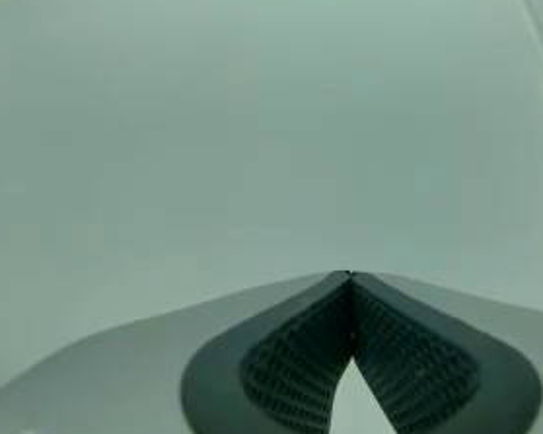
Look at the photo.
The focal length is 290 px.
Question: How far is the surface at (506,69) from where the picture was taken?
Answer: 413mm

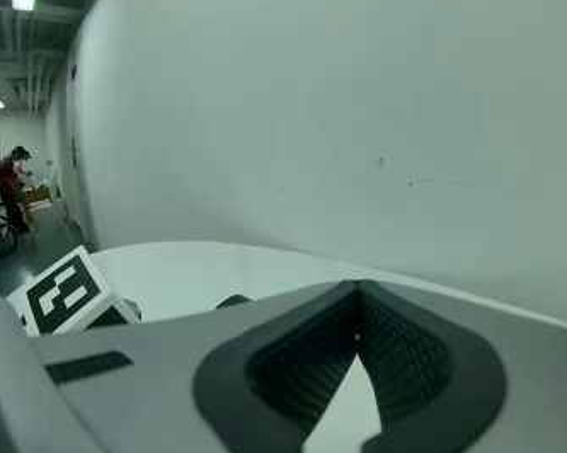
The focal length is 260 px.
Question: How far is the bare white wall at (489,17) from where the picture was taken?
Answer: 207mm

